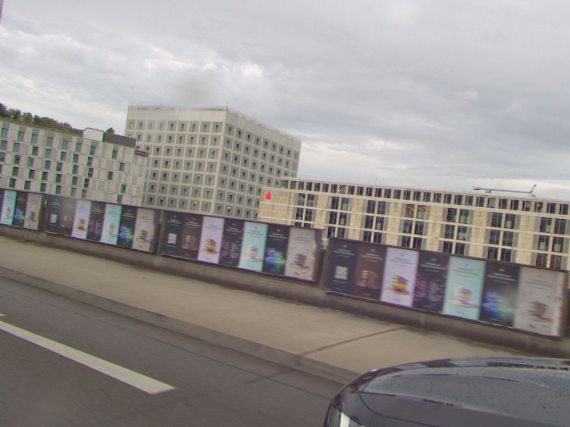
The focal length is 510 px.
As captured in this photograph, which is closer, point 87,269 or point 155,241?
point 87,269

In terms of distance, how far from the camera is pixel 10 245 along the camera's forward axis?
12459 millimetres

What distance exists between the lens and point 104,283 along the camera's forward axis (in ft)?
27.9

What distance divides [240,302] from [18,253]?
5422 mm

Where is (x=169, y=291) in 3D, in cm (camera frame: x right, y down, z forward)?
(-186, 121, 852)

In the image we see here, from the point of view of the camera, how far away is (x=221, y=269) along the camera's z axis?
395 inches

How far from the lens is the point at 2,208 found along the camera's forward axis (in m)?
14.2

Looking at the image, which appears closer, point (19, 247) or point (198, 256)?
point (198, 256)

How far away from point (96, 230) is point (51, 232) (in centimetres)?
164

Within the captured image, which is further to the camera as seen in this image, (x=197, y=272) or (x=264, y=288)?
(x=197, y=272)

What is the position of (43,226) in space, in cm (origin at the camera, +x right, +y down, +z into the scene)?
(-581, 32, 1317)

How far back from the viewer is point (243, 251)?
9690 millimetres

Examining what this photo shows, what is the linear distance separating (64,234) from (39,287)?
464 cm

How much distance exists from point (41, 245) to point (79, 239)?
4.18 ft

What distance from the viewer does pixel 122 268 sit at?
35.0 feet

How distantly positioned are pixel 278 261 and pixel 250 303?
118 centimetres

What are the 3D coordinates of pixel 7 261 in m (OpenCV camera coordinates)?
(-4.90, 0.82, 9.71)

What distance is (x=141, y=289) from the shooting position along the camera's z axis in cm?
843

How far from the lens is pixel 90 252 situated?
12181 mm

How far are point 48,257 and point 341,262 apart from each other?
6234mm

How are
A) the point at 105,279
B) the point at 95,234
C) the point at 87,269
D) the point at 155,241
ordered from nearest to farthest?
the point at 105,279, the point at 87,269, the point at 155,241, the point at 95,234

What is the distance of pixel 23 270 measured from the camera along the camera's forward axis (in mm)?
8904

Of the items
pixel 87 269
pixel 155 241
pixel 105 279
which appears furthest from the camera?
pixel 155 241
